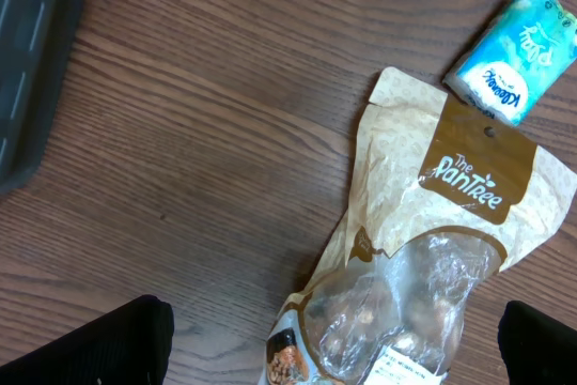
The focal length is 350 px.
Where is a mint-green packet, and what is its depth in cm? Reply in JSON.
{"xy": [531, 44], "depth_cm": 20.7}
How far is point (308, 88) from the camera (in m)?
0.231
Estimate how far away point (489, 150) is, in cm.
21.0
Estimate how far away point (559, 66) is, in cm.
21.1
